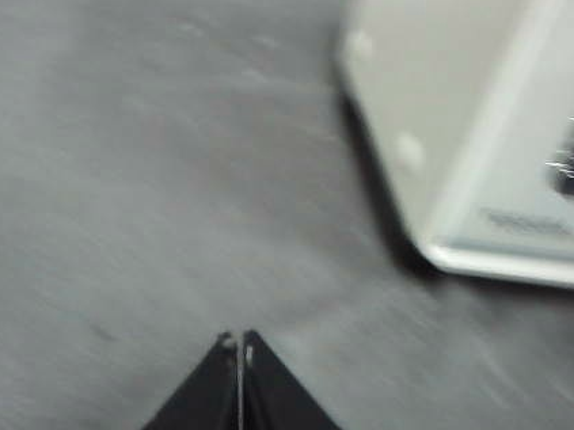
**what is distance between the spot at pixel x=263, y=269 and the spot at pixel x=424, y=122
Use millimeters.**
around 102 mm

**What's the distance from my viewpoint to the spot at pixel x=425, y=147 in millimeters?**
around 289 mm

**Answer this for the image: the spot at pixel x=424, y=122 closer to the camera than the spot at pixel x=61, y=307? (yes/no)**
no

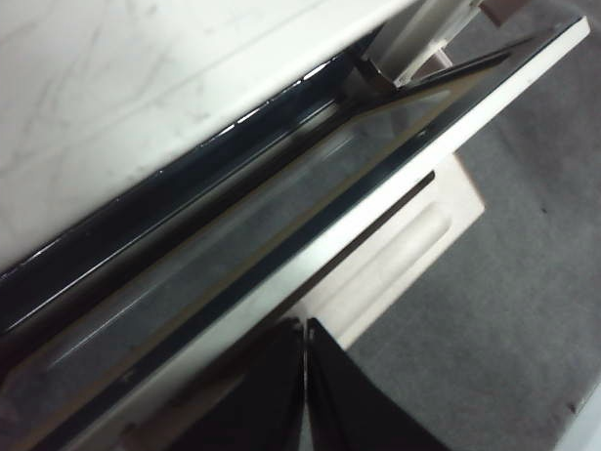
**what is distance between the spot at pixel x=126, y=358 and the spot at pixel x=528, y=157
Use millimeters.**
around 381 mm

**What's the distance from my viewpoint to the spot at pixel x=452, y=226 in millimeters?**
around 139 mm

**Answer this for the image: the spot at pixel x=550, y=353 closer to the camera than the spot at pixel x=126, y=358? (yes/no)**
no

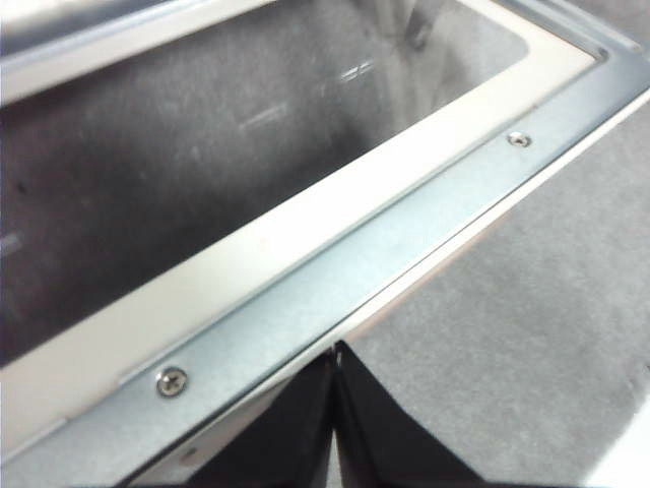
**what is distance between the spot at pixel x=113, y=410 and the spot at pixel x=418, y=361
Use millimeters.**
around 159 mm

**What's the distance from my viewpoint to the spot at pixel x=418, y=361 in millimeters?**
around 227 mm

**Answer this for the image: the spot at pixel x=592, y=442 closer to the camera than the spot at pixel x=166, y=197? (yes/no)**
no

